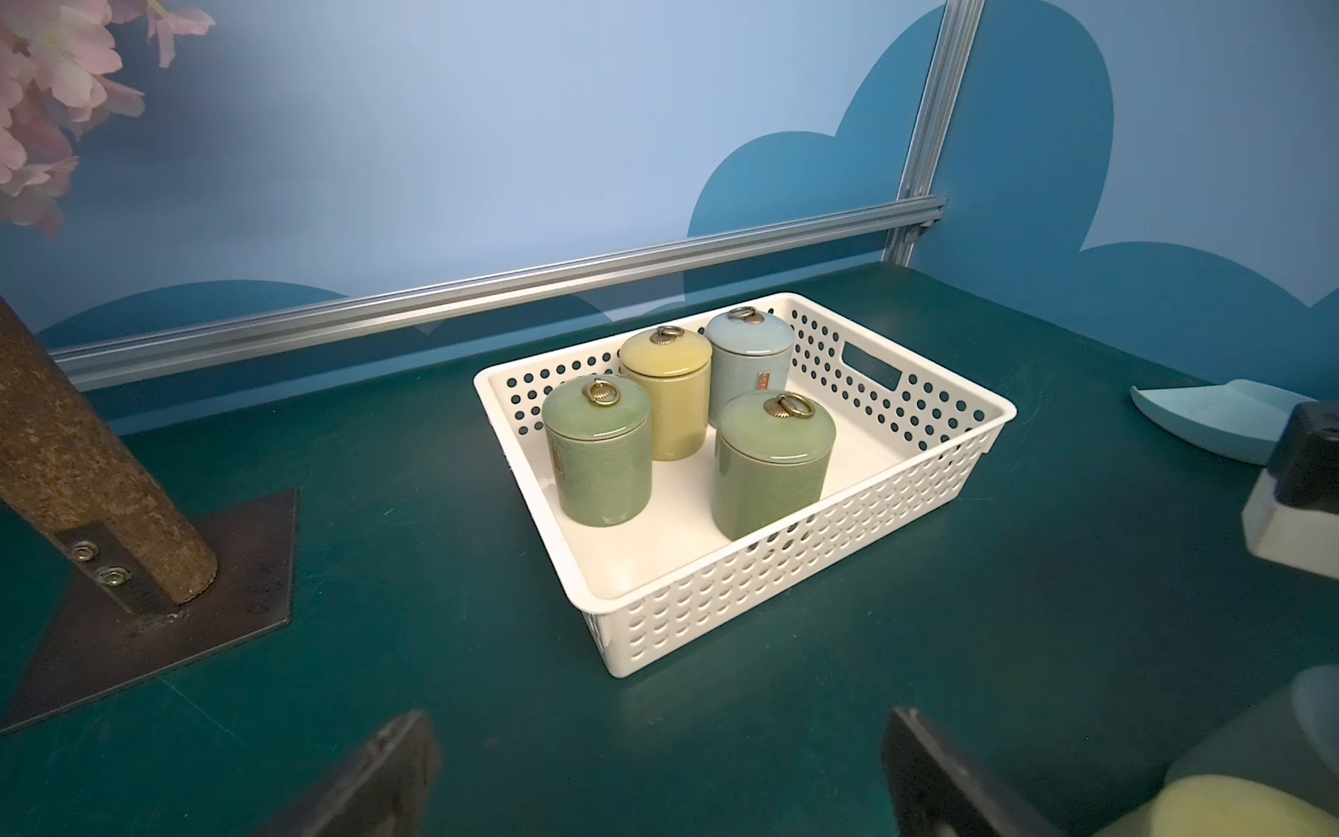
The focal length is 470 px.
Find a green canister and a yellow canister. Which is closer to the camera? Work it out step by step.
Green canister: pixel (597, 411), depth ≈ 31.3 cm
Yellow canister: pixel (662, 356), depth ≈ 36.5 cm
Comparison: 31.3 < 36.5
Closer: green canister
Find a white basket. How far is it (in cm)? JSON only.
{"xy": [699, 588], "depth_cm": 25.0}
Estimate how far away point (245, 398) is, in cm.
48.9
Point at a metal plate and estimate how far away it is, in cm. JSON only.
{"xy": [248, 533], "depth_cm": 34.9}
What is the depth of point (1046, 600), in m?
0.301
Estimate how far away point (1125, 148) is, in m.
0.531
